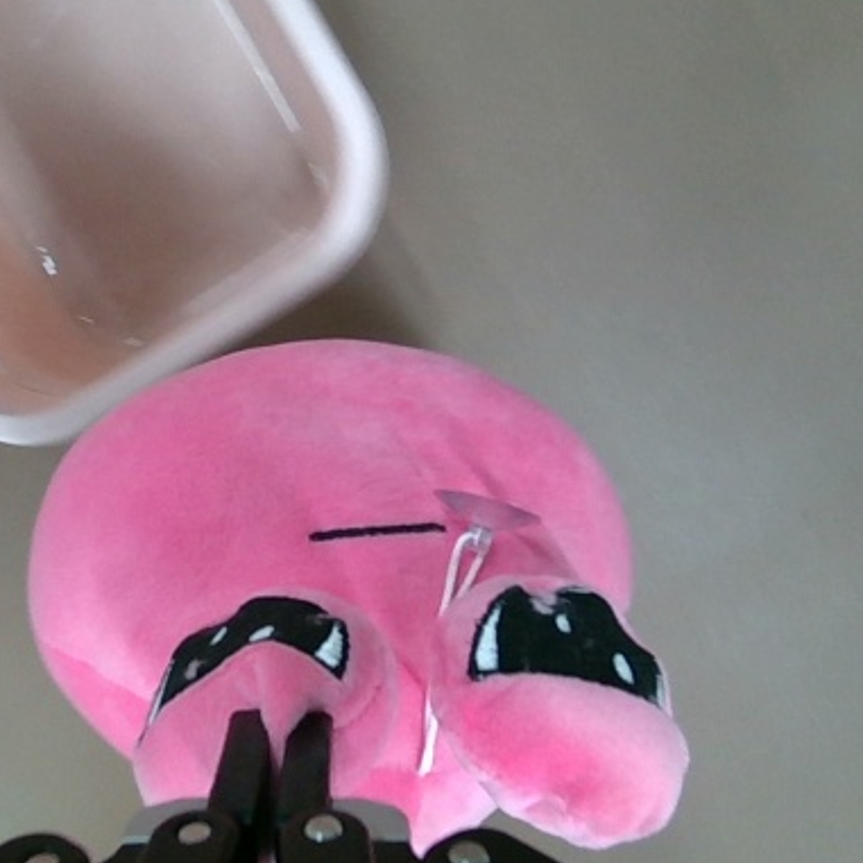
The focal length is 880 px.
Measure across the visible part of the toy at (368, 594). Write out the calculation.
Real size ≈ 20.5 cm
Endpoints: (30, 598), (628, 591)
Size in pixels = √((628 − 30)² + (598 − 591)²) = 598 px
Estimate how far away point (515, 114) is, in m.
0.479
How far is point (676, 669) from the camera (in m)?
0.525
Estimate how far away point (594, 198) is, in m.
0.483
